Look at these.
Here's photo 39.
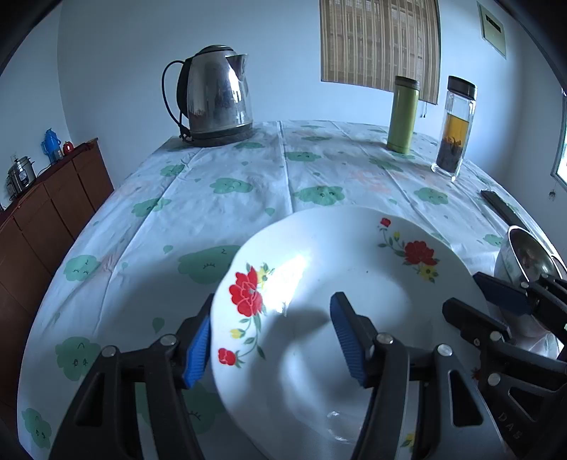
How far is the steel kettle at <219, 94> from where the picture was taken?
About 38.6cm.
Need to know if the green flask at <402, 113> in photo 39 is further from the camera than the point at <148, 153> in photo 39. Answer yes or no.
No.
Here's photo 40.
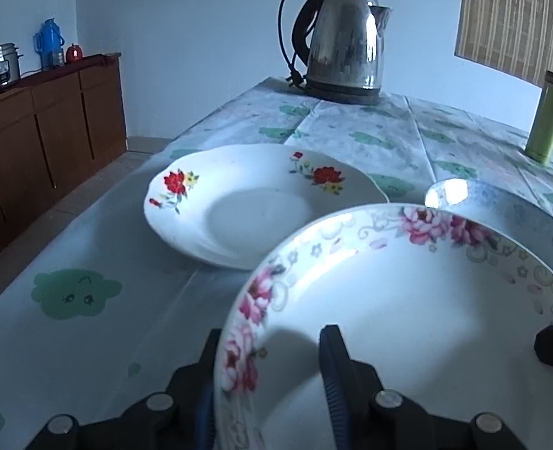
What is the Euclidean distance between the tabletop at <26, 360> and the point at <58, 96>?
About 200.8cm.
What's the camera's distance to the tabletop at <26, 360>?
About 13.8cm.
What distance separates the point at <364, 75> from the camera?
About 60.7cm.
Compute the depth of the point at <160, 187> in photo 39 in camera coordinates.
About 30.7cm.
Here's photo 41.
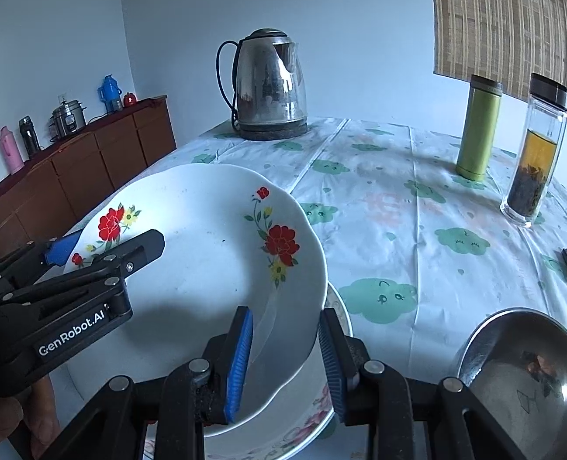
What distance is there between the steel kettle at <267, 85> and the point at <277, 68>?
About 4.3cm.
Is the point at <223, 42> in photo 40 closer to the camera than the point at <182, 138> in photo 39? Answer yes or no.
No.
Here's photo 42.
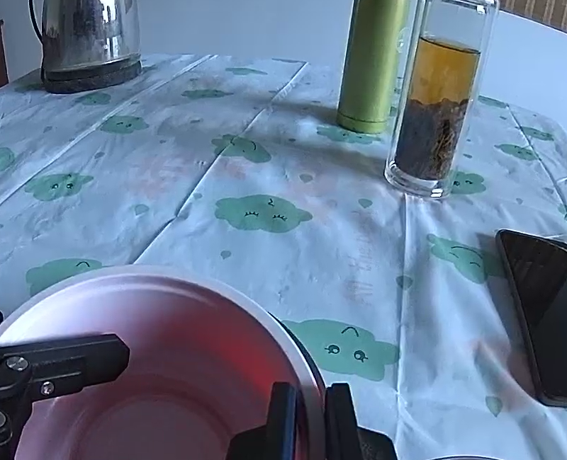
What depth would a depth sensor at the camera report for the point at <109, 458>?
About 14.5cm.
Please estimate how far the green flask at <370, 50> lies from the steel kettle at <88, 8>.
About 40.7cm.
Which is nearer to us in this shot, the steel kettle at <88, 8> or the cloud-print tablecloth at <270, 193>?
The cloud-print tablecloth.
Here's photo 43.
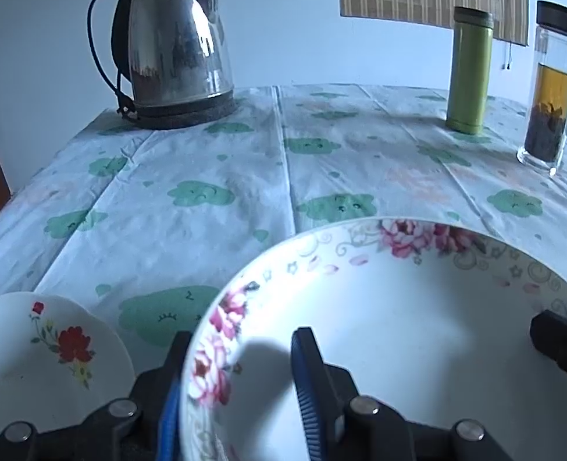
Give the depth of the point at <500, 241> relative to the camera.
About 15.5cm.
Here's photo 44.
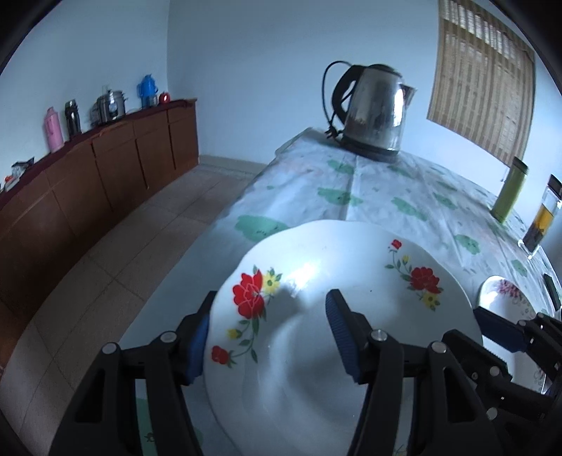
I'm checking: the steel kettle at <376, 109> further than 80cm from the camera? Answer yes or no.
No.
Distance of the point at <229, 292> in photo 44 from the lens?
About 10.6cm.
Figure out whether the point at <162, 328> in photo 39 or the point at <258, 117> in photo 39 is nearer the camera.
The point at <162, 328> in photo 39.
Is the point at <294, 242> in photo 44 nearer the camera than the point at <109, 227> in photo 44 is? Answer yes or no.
Yes.
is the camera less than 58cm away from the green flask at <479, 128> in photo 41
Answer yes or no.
Yes.
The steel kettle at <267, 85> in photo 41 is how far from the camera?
About 50.3cm.
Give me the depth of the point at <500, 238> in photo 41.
About 25.9cm.
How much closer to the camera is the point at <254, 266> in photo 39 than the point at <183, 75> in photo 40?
187.3cm.
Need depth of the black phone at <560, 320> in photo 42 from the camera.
About 24.6cm.
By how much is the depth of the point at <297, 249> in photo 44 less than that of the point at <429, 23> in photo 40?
131.9cm.
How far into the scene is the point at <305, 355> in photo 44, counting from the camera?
About 11.6cm.
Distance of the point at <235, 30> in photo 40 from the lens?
About 176.4cm.
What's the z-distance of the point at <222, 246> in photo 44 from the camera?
About 20.3cm.
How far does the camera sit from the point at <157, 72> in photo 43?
About 45.1cm.
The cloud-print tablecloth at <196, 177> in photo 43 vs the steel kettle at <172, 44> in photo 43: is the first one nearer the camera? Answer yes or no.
Yes.
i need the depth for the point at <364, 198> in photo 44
About 29.6cm.
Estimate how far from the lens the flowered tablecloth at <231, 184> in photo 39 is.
About 29.5cm.
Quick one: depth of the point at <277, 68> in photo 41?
About 47.7cm.
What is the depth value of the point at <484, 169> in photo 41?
About 37.1cm.
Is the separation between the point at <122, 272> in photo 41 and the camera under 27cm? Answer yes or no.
Yes.
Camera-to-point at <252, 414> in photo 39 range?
About 7.5cm.
